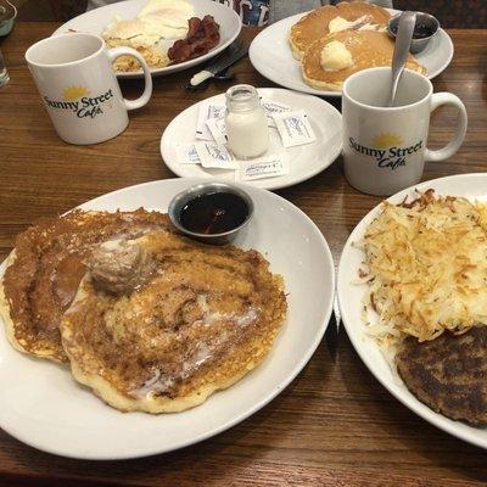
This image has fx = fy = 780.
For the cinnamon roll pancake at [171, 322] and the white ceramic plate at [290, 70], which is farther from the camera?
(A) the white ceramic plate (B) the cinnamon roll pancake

A

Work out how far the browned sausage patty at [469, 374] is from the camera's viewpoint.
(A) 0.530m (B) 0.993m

A

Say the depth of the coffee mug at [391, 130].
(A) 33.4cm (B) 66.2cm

B

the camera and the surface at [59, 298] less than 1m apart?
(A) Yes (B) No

A

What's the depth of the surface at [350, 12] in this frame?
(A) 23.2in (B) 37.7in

B

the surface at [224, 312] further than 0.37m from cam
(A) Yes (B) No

A

